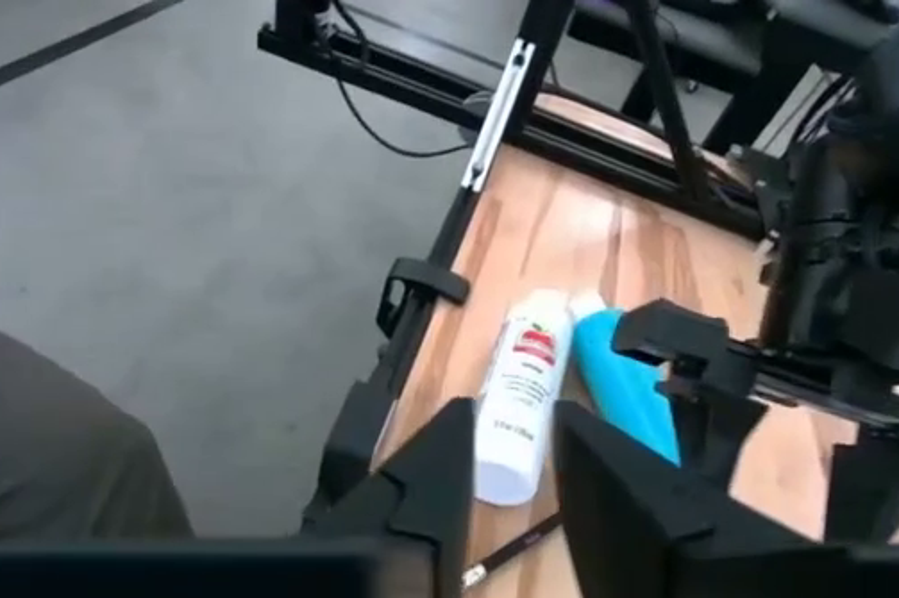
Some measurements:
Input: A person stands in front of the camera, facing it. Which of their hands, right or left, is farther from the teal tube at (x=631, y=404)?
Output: right
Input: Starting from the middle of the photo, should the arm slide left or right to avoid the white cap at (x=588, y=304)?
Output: left
